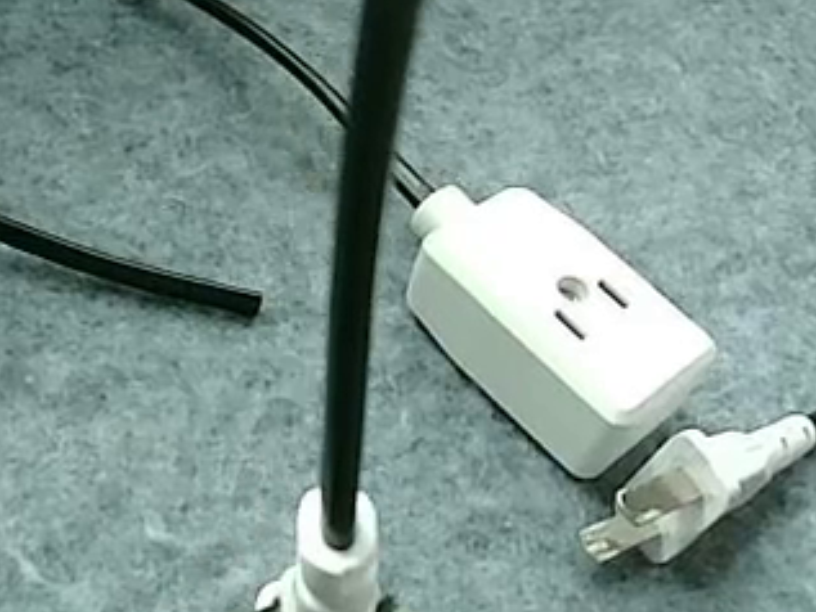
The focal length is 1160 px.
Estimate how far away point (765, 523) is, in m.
0.209
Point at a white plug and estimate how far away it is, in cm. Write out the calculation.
Location: (570, 340)
Endpoints: (427, 200), (658, 423)
Apparent size = √((658 - 427)² + (423 - 200)²) = 321 px
True size ≈ 5.7 cm
Depth = focal length · true size / apparent size = 1160 · 5.7 / 321 = 20.6 cm
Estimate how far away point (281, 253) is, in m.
0.215
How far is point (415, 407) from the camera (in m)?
0.204
